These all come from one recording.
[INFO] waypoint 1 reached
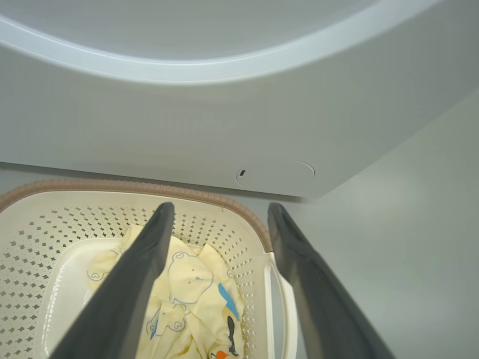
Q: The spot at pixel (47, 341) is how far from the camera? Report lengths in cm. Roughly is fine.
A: 28
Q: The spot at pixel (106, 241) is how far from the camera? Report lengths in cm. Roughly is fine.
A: 33
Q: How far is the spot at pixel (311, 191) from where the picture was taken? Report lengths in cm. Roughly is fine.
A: 41
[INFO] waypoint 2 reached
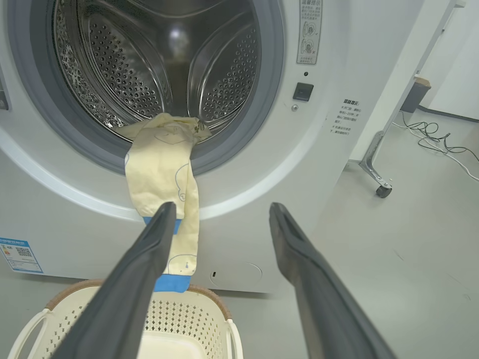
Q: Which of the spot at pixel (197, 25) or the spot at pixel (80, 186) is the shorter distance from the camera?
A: spot at pixel (80, 186)
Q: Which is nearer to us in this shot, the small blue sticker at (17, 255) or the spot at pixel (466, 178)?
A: small blue sticker at (17, 255)
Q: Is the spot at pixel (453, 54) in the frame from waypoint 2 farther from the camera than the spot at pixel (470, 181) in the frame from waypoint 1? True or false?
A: true
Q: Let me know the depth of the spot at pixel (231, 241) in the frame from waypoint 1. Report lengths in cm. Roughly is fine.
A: 29
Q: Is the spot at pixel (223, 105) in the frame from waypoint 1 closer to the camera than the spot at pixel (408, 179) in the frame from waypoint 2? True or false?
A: true
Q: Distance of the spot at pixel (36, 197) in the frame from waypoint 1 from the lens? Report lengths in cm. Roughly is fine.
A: 23
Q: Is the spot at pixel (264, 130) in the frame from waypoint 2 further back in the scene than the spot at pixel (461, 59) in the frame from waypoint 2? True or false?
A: false
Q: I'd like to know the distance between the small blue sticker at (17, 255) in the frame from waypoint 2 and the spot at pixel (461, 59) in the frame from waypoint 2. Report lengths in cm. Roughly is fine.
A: 384
